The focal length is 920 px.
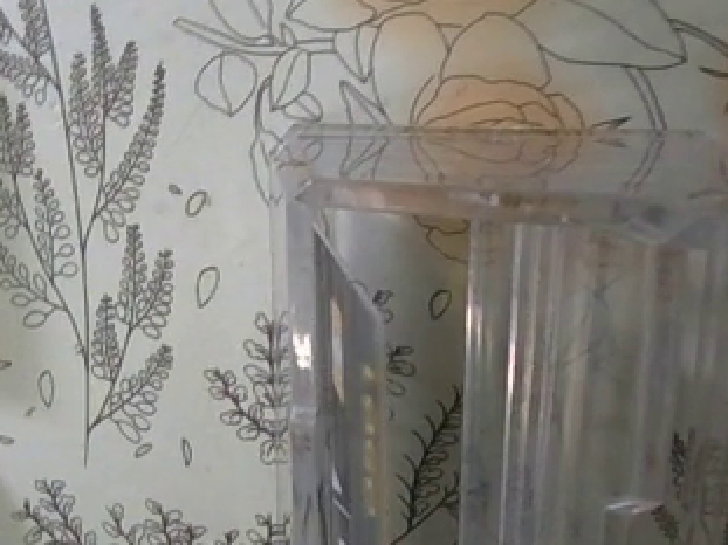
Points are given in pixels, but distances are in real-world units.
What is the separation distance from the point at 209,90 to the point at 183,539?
7.6cm

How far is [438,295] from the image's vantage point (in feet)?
0.442

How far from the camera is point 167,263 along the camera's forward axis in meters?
0.145

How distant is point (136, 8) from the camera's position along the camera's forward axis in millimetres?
136

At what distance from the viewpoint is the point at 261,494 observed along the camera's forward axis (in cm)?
15.0

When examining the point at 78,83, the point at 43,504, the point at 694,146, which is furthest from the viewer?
the point at 43,504

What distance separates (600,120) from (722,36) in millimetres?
18

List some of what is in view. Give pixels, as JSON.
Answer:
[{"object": "clear tray", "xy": [684, 405]}]

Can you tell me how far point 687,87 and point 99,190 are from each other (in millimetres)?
88

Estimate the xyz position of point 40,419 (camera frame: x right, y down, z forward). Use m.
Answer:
(-0.057, 0.026, 0.158)

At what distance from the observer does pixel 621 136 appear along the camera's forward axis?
12.3 cm

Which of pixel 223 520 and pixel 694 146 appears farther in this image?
pixel 223 520

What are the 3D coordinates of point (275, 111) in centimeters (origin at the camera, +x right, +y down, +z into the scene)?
(-1.3, -2.4, 13.5)

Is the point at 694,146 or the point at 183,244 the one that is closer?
the point at 694,146

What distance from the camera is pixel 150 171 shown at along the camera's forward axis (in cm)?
14.2

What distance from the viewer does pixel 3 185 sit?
149 millimetres

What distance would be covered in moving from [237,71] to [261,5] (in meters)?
0.010

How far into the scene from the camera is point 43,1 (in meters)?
0.140
